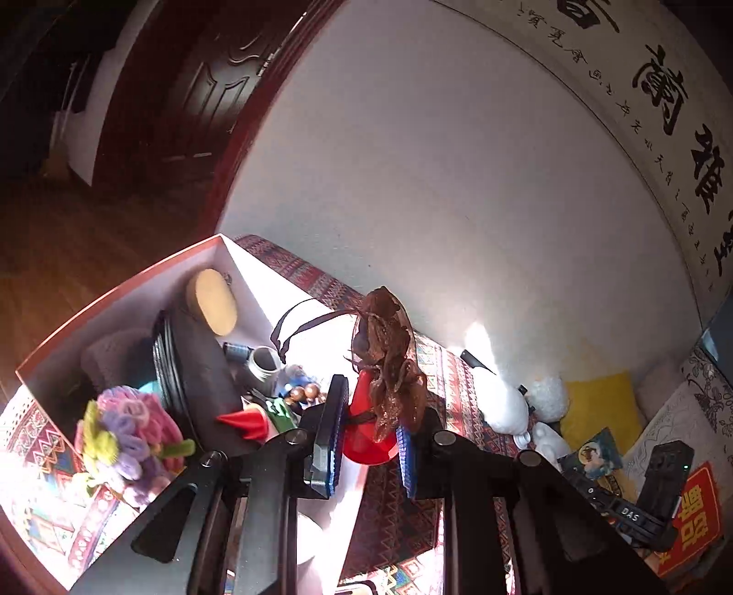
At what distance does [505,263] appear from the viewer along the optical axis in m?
0.677

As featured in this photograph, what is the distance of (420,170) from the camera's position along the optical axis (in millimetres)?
615

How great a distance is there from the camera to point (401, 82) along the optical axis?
1.689 ft

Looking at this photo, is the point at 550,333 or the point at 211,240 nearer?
the point at 211,240

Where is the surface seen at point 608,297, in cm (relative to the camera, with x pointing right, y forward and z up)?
(73.3, 64.4, 3.7)

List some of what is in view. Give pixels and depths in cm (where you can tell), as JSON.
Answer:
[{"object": "box", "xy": [114, 293]}, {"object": "dark door", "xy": [183, 92]}, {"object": "red card", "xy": [697, 513]}, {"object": "sheer brown drawstring pouch", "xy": [390, 362], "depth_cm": 10.1}, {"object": "blue printed packet", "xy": [591, 453]}, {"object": "black disc", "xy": [197, 366]}]

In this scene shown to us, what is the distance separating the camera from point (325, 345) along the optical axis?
38.7 centimetres

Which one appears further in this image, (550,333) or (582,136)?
(550,333)

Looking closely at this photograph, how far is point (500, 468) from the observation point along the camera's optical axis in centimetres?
6.5

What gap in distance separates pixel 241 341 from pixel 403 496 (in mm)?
329

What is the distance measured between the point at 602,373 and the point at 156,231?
2047 millimetres

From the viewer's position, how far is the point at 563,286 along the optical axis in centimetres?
66.7

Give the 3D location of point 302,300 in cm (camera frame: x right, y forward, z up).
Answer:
(-9.1, 38.0, 1.3)

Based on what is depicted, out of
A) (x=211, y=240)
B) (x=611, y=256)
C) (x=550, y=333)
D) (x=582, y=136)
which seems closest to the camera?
(x=211, y=240)

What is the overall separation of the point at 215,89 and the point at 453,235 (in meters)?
1.609

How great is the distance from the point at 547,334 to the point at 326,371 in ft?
2.305

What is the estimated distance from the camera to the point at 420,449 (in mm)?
77

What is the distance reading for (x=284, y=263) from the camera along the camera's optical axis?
70.3 cm
